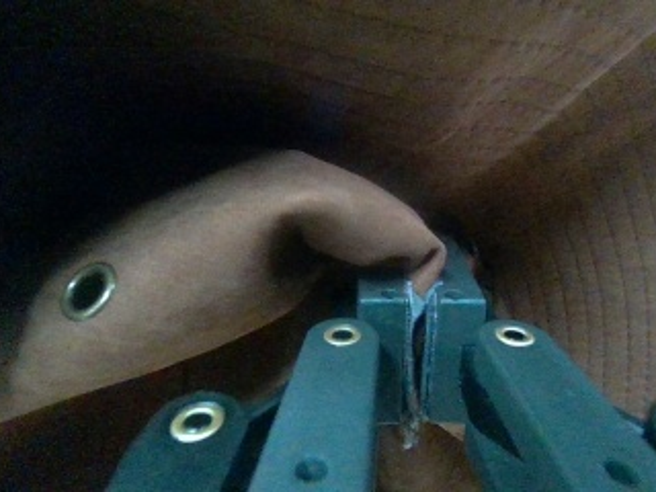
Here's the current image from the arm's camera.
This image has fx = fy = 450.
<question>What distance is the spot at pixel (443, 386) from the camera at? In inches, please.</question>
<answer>about 3.6 inches</answer>
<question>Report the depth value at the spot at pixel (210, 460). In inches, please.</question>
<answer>about 2.2 inches</answer>
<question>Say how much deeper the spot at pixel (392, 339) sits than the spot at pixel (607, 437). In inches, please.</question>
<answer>about 1.4 inches</answer>
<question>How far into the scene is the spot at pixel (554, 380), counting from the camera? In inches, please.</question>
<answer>about 2.5 inches</answer>
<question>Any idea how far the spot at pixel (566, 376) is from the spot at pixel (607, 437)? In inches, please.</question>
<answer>about 0.5 inches</answer>
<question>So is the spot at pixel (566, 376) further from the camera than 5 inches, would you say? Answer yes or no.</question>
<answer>no</answer>
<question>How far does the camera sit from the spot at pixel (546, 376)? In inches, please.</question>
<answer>about 2.5 inches</answer>
